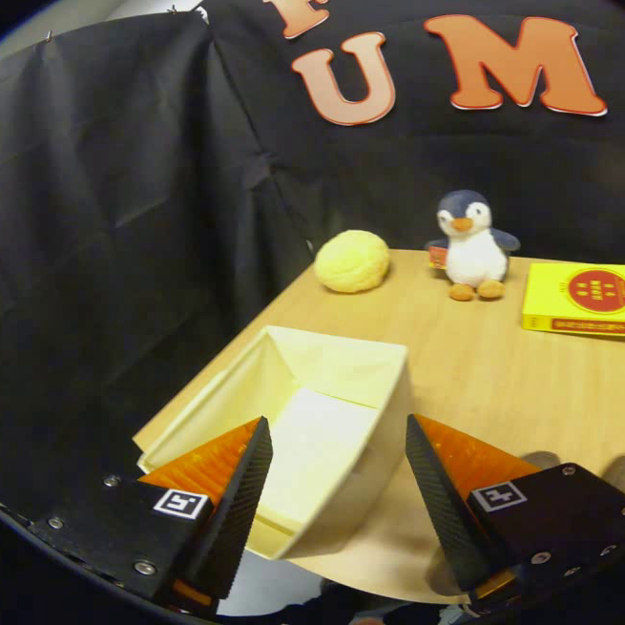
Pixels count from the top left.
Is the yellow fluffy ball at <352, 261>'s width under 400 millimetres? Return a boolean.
true
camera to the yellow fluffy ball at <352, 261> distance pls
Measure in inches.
That's 26.0 inches.
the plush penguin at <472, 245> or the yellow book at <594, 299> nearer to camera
It's the yellow book.
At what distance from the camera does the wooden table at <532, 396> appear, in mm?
The camera is 358 millimetres from the wooden table at <532, 396>.
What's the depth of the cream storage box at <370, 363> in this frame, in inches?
Estimated at 13.6 inches.
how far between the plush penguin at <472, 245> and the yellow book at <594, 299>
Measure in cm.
Around 26.5 centimetres.
